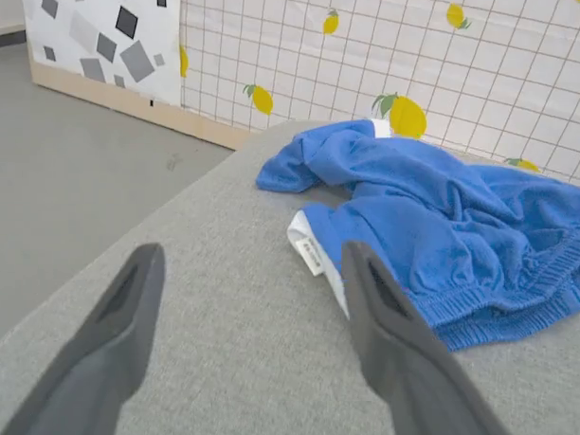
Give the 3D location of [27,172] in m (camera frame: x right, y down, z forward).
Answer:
(-0.611, -0.108, 1.011)

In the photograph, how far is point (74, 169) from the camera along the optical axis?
104.5cm

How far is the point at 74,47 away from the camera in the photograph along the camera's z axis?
1.241 m

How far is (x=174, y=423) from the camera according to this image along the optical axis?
8.32 inches

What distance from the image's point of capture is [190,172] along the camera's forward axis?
3.588ft

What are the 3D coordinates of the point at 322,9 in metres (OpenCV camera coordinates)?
(0.063, -0.425, 0.966)

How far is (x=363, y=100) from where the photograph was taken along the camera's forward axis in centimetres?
102.5

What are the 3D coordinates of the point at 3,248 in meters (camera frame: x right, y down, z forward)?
(-0.531, 0.057, 0.798)

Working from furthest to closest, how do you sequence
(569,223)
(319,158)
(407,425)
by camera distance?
(319,158) > (569,223) > (407,425)

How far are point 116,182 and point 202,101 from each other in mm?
315

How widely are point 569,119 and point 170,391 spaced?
925mm

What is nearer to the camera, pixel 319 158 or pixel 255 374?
pixel 255 374

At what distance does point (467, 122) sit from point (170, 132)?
29.24 inches

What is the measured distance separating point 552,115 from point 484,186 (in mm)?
720

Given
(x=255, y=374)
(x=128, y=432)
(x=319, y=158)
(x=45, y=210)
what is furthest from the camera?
(x=45, y=210)

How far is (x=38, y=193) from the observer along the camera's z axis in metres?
0.950

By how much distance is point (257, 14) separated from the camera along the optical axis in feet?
3.329

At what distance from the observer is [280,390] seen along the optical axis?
9.04 inches

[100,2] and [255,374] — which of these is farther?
[100,2]

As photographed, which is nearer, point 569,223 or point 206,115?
point 569,223

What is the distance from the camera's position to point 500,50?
893 millimetres

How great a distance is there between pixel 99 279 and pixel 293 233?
13.2 centimetres

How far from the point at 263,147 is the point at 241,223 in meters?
0.154
